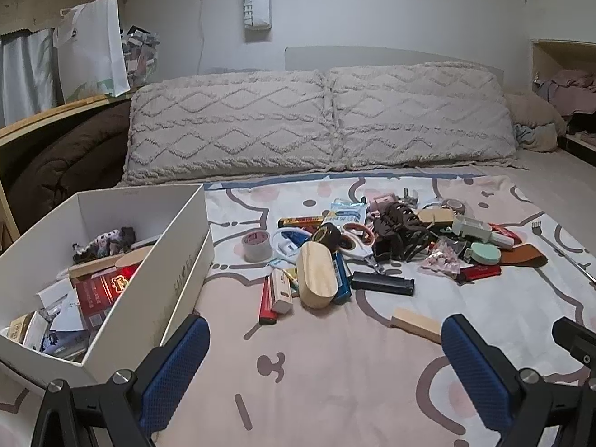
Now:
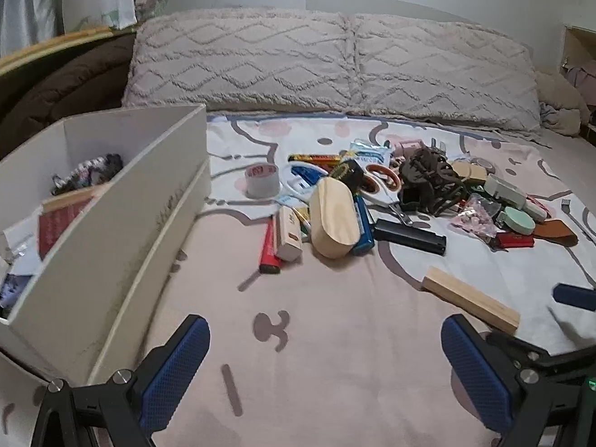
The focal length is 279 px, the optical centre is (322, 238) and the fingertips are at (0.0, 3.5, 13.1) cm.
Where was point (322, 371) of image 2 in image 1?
[310, 395]
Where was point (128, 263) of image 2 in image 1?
[156, 321]
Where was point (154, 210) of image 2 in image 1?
[172, 279]
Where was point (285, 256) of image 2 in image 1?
[279, 309]
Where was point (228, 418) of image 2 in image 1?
[240, 432]
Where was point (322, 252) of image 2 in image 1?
[309, 304]
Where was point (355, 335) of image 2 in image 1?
[336, 366]
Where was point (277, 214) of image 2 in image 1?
[270, 275]
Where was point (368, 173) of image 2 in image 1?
[345, 232]
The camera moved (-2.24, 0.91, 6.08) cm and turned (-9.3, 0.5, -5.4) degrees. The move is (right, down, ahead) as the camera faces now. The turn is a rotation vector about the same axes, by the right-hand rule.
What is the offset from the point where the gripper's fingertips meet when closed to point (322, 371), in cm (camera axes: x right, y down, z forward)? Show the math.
In image 1: (310, 395)
Lens distortion: too large to triangulate
Depth ≈ 16.8 cm
Right of the camera ≈ 0.0 cm
Down from the camera ≈ 8.7 cm
Offset = (right, down, depth) - fingertips = (0.0, 8.7, 16.8) - (0.0, 3.5, 13.1) = (0.0, 5.2, 3.7) cm
Would closing now pinch that exact spot? no
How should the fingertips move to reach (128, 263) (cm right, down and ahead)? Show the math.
In image 1: (156, 321)
Lens distortion: large, but it mostly cancels out here
With the camera's turn undone = (156, 321) rotated by (9.3, -0.5, 5.4) degrees = (153, 258)
Shift in x = 153 - 128 = 25 px
Pixels from centre = 153 - 322 = -169 px
Depth = (focal length · move right - pixels from centre · move ahead) / shift = (279 · (-2.24) - (-169) · 6.08) / 25 = (-624.96 - (-1027.52)) / 25 = 402.56 / 25 = 16.1 cm
Right of the camera ≈ -13.7 cm
Down from the camera ≈ 1.8 cm
Offset = (right, down, depth) - fingertips = (-13.7, 1.8, 16.1) - (0.0, 3.5, 13.1) = (-13.7, -1.7, 3.0) cm
Would closing now pinch that exact spot? no
